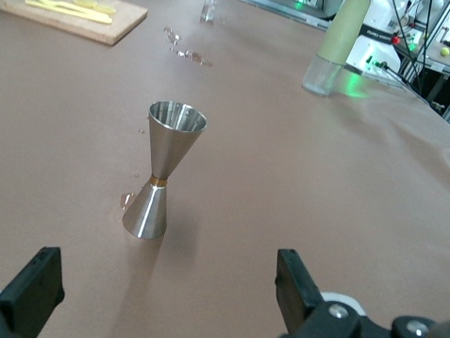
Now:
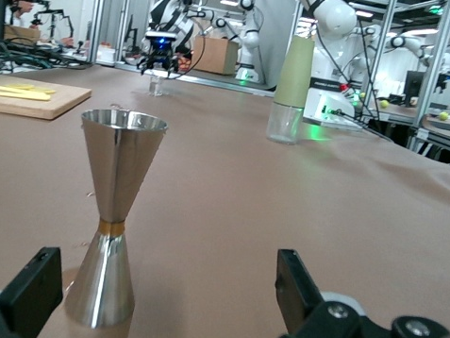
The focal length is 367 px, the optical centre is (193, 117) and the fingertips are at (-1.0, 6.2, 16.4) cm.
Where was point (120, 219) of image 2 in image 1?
[165, 177]
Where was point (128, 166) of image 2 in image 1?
[175, 151]
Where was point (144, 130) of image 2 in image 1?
[191, 129]
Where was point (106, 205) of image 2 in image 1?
[157, 169]
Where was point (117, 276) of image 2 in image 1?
[157, 210]
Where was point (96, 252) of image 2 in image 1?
[146, 194]
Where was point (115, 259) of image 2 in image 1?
[158, 200]
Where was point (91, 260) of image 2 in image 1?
[142, 197]
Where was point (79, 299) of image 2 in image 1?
[132, 219]
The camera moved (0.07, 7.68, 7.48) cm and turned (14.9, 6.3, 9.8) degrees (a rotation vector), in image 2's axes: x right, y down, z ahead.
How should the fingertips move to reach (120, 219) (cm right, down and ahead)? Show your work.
In image 1: (165, 177)
Lens distortion: small
Corrected for the turn = (165, 177) rotated by (-14.9, -6.3, -9.8) degrees = (140, 291)
Shift in y = 291 - 219 = 72 px
Pixels from centre = 291 - 117 = 174 px
Depth = (focal length * move down - pixels from centre * move ahead) / shift = (367 * 7.68 - 174 * 7.48) / 72 = (2818.56 - 1301.52) / 72 = 1517.04 / 72 = 21.1 cm
Right of the camera = (x - centre x) * depth / focal length = (120 - 193) * 21.1 / 367 = -4.2 cm
Down from the camera = (y - centre y) * depth / focal length = (219 - 117) * 21.1 / 367 = 5.9 cm
From the fingertips = (right, down, depth) - fingertips = (-4.2, 5.9, 21.1) - (-1.0, 6.2, 16.4) = (-3.2, -0.3, 4.7) cm
Between the fingers? no
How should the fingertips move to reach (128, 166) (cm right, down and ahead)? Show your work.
In image 1: (175, 151)
Lens distortion: small
Corrected for the turn = (175, 151) rotated by (-14.9, -6.3, -9.8) degrees = (147, 259)
Shift in y = 259 - 166 = 93 px
Pixels from centre = 259 - 117 = 142 px
Depth = (focal length * move down - pixels from centre * move ahead) / shift = (367 * 7.68 - 142 * 7.48) / 93 = (2818.56 - 1062.16) / 93 = 1756.4 / 93 = 18.9 cm
Right of the camera = (x - centre x) * depth / focal length = (128 - 193) * 18.9 / 367 = -3.3 cm
Down from the camera = (y - centre y) * depth / focal length = (166 - 117) * 18.9 / 367 = 2.5 cm
From the fingertips = (right, down, depth) - fingertips = (-3.3, 2.5, 18.9) - (-1.0, 6.2, 16.4) = (-2.3, -3.7, 2.5) cm
Between the fingers? no
